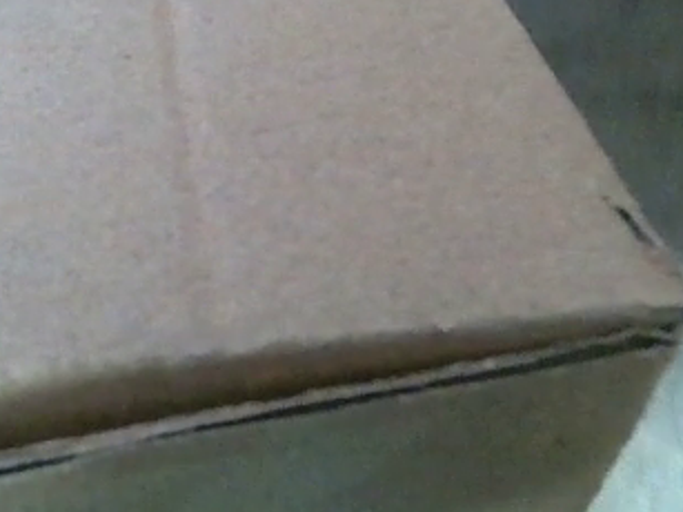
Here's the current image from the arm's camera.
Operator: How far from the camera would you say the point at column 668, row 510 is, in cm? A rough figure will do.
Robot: 17
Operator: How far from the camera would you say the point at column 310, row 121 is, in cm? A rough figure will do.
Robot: 6
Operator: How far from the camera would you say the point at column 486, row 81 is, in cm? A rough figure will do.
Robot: 7
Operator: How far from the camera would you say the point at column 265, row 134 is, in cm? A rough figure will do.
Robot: 6
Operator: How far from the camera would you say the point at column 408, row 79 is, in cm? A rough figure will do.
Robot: 7
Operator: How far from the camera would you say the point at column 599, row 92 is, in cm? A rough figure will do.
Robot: 18
